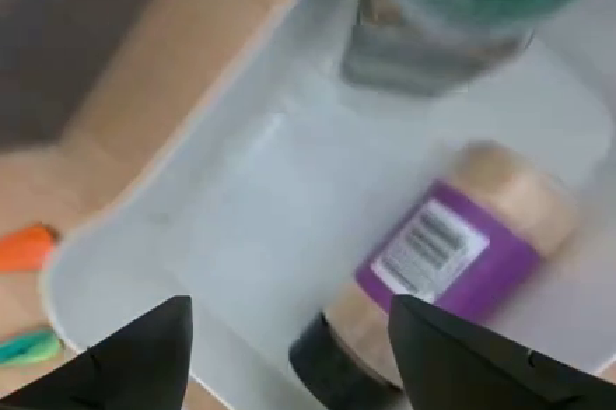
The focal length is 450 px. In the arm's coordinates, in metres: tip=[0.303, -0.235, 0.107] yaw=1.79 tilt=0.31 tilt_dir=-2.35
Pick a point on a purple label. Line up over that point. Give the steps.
Purple label: pixel (433, 283)
Going straight down, the gripper lands at: (306, 252)
Offset right in the image: about 0.045 m
Offset up in the image: about -0.003 m
Image right, in the arm's axes = (cos(yaw), sin(yaw)) = (cos(1.79), sin(1.79)) = (-0.217, 0.976)
Image up, in the arm's axes = (-sin(yaw), cos(yaw)) = (-0.976, -0.217)
Move = offset right * image right + offset up * image up = 0.045 * (-0.217, 0.976) + (-0.003) * (-0.976, -0.217) = (-0.007, 0.045) m
Target = tip + move = (0.303, -0.235) + (-0.007, 0.045) = (0.296, -0.190) m
Distance to move = sqrt((-0.007)^2 + 0.045^2) = 0.046 m
Already lined up (within 0.02 m)? 0.046 >= 0.02, so no
